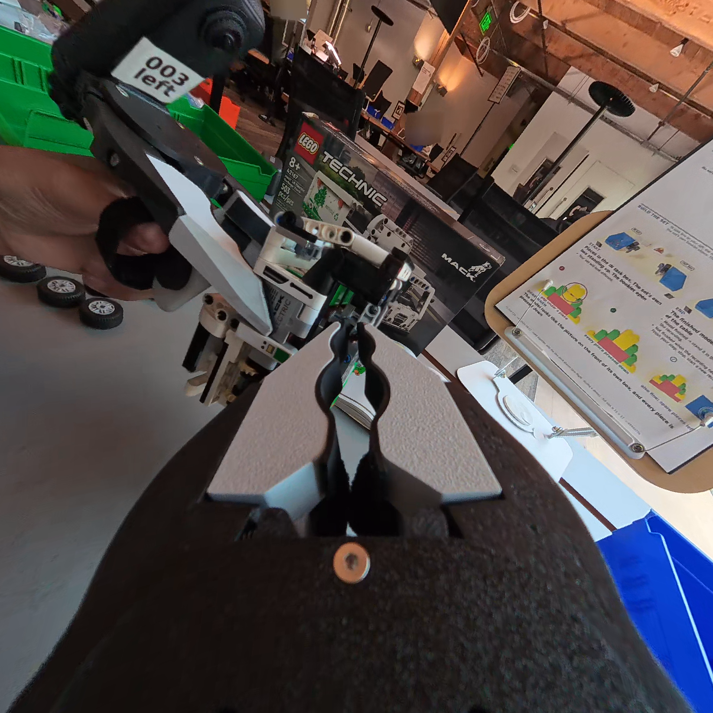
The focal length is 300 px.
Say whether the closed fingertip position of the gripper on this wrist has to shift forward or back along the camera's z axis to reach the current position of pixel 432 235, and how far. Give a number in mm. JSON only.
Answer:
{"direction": "forward", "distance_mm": 254}

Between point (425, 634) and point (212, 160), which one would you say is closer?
point (425, 634)

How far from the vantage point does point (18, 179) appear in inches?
6.12

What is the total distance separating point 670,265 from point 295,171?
0.535 metres

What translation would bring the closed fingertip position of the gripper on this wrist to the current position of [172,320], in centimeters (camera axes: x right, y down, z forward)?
(-19.3, -2.3, 16.2)

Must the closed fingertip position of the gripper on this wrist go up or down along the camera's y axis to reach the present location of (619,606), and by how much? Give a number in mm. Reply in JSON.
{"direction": "down", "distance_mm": 55}

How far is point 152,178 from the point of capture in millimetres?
134

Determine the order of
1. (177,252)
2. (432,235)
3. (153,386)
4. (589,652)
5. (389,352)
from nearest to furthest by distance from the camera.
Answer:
(589,652)
(389,352)
(177,252)
(153,386)
(432,235)

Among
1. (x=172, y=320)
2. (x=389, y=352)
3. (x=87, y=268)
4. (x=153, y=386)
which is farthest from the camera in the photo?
(x=172, y=320)

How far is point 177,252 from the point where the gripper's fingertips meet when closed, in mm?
101

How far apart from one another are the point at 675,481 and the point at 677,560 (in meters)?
0.083

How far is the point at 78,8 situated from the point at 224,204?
126.5 cm

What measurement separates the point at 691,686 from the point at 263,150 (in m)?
3.993

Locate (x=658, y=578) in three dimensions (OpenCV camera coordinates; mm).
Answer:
(280, 206, 278)

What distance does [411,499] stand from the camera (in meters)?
0.067

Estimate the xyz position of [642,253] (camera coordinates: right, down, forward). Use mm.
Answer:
(384, -138, 402)

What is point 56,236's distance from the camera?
17.8 cm

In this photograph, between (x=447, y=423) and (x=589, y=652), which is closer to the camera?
(x=589, y=652)

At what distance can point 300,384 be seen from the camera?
94 mm

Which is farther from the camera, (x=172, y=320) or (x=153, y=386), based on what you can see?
(x=172, y=320)

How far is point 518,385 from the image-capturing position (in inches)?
99.04

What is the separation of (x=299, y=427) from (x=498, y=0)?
305.20 inches

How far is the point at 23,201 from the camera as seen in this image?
16.0cm

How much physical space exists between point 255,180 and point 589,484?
0.738m

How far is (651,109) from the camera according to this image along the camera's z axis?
4724 millimetres

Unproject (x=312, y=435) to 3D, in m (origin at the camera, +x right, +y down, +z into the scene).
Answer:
(-0.011, 0.020, 0.078)

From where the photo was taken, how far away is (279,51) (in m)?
3.873
